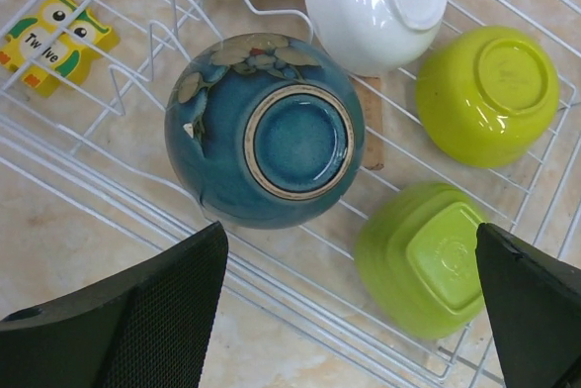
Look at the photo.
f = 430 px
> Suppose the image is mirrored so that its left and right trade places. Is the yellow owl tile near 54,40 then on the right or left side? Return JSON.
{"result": "right"}
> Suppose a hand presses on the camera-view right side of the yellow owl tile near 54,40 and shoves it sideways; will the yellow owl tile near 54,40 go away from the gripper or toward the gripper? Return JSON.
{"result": "away from the gripper"}
